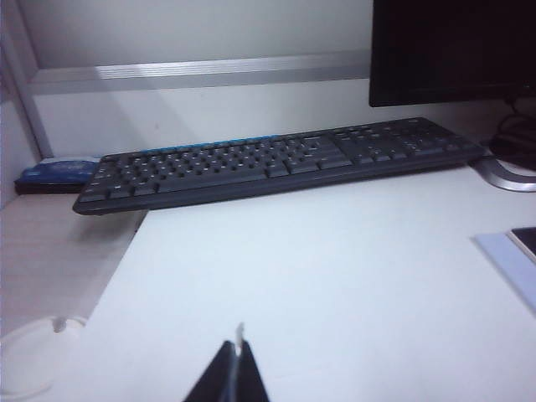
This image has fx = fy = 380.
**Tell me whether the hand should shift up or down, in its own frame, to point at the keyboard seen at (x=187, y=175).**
down

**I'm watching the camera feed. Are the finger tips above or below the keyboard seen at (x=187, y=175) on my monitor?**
below

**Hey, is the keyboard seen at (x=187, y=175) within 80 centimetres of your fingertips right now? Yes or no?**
yes

